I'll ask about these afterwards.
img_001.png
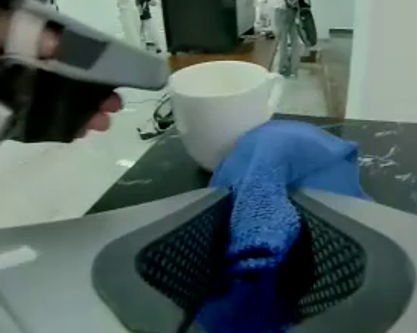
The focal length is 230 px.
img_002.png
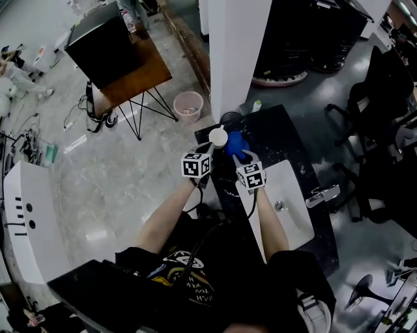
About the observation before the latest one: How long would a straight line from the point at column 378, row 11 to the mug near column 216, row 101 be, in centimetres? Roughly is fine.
51
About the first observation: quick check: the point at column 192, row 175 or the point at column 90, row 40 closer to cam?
point at column 90, row 40
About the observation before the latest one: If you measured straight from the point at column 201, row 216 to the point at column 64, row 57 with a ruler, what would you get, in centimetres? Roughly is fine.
12
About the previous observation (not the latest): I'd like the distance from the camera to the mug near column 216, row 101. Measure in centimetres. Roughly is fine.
15
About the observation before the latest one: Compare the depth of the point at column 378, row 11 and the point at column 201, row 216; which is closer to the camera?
point at column 201, row 216
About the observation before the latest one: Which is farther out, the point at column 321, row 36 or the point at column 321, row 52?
point at column 321, row 36
